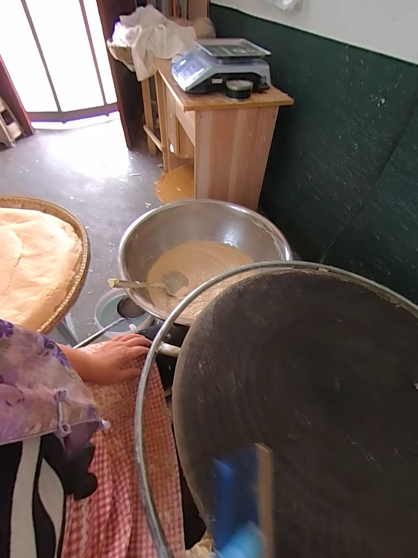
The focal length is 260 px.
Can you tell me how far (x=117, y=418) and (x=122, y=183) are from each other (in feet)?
6.14

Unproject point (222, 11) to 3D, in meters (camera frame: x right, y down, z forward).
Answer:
(0.086, -1.702, 1.631)

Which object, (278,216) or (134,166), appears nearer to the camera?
(278,216)

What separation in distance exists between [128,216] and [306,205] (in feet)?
3.65

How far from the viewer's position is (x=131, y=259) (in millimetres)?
980

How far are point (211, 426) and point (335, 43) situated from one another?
1.21m

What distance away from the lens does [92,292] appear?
51.85 inches

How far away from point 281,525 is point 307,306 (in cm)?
37.7

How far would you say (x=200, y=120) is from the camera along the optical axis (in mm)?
1021

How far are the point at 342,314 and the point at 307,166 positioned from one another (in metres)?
0.91

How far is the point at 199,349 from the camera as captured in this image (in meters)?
0.52

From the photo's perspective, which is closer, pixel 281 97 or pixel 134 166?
pixel 281 97

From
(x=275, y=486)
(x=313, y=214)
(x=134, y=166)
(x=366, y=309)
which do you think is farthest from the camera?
(x=134, y=166)

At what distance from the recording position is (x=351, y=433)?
1.429ft

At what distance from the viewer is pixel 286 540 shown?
35.4 centimetres

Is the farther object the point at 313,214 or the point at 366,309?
the point at 313,214

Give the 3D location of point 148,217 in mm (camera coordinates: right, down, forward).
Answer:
(-245, -251, 1051)

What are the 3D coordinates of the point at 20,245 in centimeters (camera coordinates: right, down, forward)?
(-65.6, -11.8, 89.2)

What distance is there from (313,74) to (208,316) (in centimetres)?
106.3

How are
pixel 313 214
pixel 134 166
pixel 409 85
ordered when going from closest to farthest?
pixel 409 85
pixel 313 214
pixel 134 166

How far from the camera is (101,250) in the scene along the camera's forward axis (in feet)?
4.98

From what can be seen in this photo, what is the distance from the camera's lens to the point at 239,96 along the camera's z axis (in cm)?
95.7

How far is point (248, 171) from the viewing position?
1.25 m
